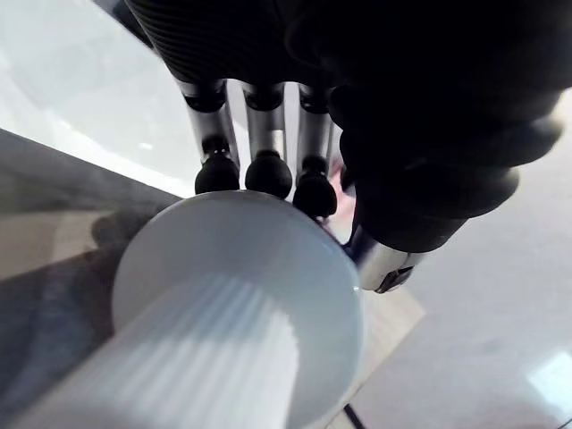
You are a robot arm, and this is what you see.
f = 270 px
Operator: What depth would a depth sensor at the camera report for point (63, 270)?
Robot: 2.5 in
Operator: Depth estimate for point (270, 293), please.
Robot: 3.0 in
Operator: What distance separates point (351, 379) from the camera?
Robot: 3.4 in
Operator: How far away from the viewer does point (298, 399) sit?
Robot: 3.1 in
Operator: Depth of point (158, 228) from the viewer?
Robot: 3.5 in
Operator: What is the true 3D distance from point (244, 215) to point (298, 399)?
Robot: 2.2 in
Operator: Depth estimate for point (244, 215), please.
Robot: 3.3 in
